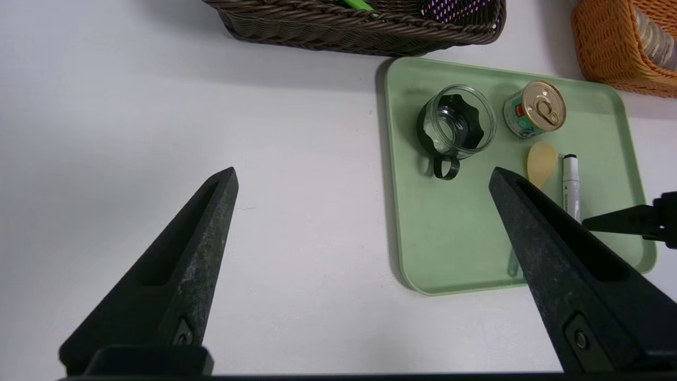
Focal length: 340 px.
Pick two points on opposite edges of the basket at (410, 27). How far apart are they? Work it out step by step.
True size ≈ 26.7 cm
Edge pixels: (226, 28), (502, 28)
Apparent size = 502 − 226 = 276 px
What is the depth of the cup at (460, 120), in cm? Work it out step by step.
True size ≈ 8.6 cm
Edge pixels: (427, 152), (486, 98)
Apparent size = √((486 − 427)² + (152 − 98)²) = 80 px
Depth = focal length × true size / apparent size = 340 × 8.6 / 80 = 36.5 cm
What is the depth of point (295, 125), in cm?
35.2
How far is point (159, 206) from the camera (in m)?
0.30
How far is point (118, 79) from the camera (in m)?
0.31
